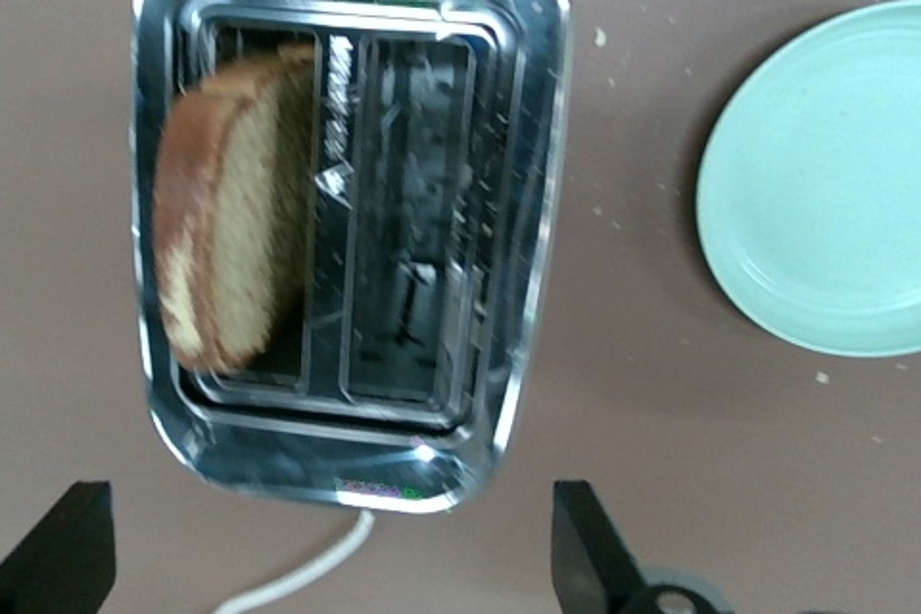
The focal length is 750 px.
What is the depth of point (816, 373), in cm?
45.7
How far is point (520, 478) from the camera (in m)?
0.501
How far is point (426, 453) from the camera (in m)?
0.294
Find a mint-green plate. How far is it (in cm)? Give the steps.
Pixel: (843, 192)
Opposite edges: (843, 16), (843, 354)
Span in pixels = 354 - 16 = 338 px
True span ≈ 19.2 cm
Distance = focal length * true span / span in pixels = 750 * 19.2 / 338 = 42.6 cm
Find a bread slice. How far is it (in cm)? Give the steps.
Pixel: (233, 173)
Opposite edges: (225, 368), (237, 61)
Span in pixels = sqrt((237 - 225)^2 + (368 - 61)^2) = 307 px
True span ≈ 10.5 cm
Distance = focal length * true span / span in pixels = 750 * 10.5 / 307 = 25.7 cm
